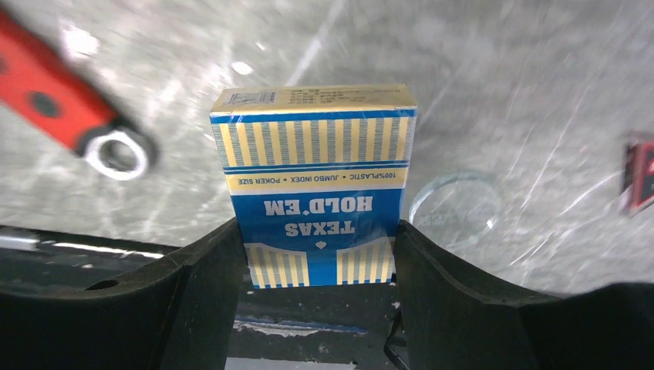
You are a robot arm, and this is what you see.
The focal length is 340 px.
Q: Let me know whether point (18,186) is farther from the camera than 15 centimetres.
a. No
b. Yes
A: b.
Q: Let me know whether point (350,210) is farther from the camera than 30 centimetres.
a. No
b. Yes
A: a.
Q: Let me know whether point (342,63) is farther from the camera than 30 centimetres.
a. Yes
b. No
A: b.
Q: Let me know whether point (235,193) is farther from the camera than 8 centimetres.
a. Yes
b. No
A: a.
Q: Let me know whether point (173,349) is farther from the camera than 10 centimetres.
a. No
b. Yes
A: a.
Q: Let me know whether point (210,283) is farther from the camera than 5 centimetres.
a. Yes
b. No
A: a.
